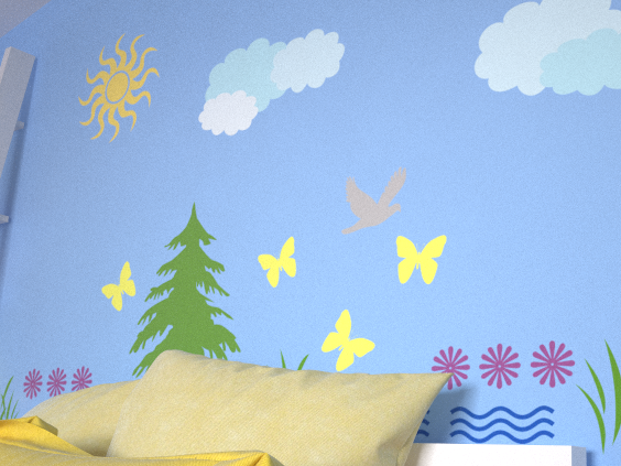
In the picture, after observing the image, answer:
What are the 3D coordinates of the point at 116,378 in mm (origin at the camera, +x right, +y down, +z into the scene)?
(-444, 333, 2253)

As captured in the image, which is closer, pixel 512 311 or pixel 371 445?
pixel 371 445

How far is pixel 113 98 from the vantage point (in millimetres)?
2497

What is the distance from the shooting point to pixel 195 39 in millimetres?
2337

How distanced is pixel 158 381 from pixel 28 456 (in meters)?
0.34

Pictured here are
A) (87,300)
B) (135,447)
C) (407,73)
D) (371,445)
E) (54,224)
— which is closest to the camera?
(371,445)

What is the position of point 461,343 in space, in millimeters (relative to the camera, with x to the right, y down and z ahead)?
(263, 191, 1679)

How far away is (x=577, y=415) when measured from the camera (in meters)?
1.51

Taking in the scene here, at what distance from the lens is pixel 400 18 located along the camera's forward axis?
76.1 inches

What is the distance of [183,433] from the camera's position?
1.54 meters

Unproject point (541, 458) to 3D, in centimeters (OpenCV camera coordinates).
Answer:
(35, 34, 145)

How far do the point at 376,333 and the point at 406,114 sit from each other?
42 cm

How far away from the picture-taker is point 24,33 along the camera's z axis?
2847 millimetres

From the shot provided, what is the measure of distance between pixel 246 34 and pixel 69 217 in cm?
68

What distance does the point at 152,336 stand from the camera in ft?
7.23

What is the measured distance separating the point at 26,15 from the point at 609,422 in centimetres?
208

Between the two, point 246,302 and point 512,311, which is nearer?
point 512,311

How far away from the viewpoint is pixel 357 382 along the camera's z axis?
61.1 inches

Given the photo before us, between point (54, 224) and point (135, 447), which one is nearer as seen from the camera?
point (135, 447)

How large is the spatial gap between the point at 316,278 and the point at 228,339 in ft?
0.84

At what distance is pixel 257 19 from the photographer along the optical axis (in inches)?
87.0

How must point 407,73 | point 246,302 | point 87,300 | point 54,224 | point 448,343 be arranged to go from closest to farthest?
point 448,343 < point 407,73 < point 246,302 < point 87,300 < point 54,224

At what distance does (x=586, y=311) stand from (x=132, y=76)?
54.4 inches
